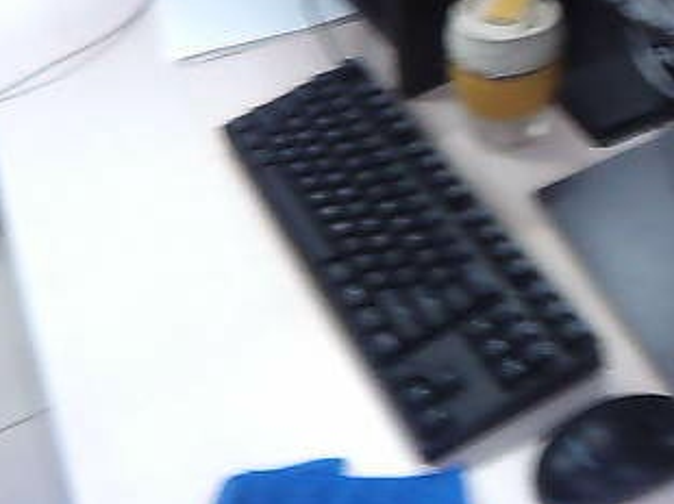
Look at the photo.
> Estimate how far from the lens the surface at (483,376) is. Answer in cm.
63.2 centimeters.
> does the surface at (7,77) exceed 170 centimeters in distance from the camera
No.
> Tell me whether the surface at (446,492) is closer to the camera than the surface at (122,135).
Yes.
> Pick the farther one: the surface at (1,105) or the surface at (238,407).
The surface at (1,105).
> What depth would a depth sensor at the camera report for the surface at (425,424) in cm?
61.8 centimeters.
